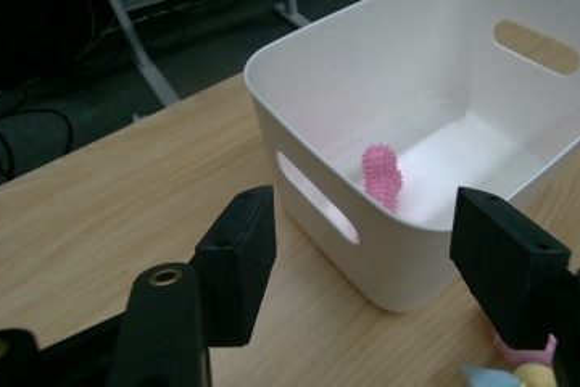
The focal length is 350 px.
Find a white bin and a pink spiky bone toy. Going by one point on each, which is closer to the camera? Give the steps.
White bin: pixel (397, 76), depth ≈ 35.2 cm
Pink spiky bone toy: pixel (381, 171), depth ≈ 28.9 cm
Depths: 28.9 < 35.2
Closer to the camera: pink spiky bone toy
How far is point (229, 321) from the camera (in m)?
0.074
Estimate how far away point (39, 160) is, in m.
1.209
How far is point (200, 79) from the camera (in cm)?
144.9
